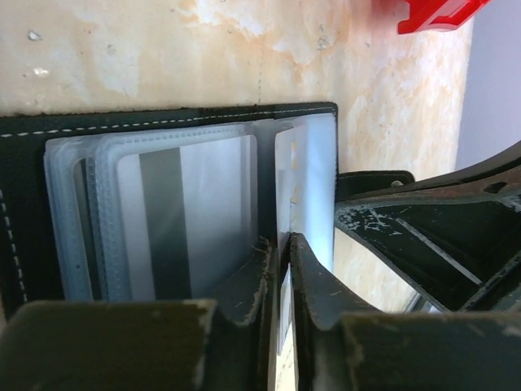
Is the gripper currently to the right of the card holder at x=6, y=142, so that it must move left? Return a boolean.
true
